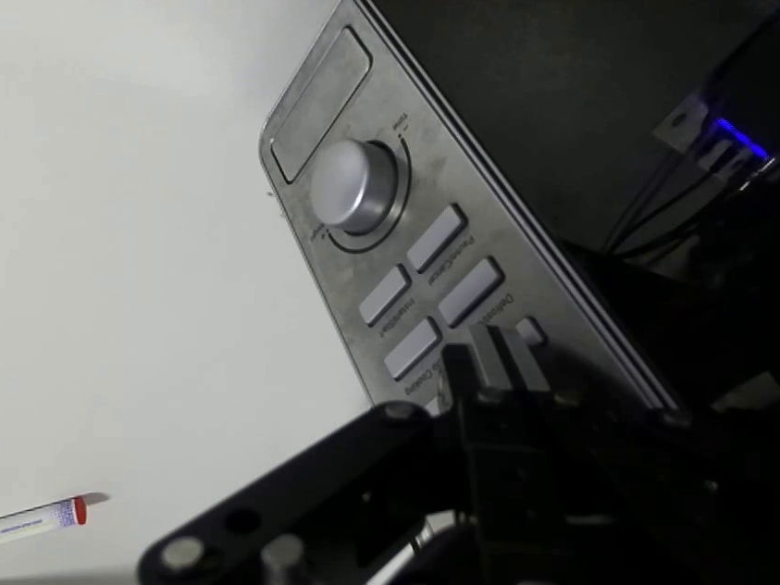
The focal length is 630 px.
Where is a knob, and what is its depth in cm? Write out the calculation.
Position in the image: (352, 187)
Edge pixels: (347, 235), (359, 141)
Size in the image = sqrt((359 - 347)^2 + (235 - 141)^2) = 95 px
True size: about 3.1 cm
Depth = focal length * true size / size in the image = 630 * 3.1 / 95 = 20.6 cm
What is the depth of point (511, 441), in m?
0.111
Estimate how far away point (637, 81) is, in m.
0.376
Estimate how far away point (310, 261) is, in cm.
23.9
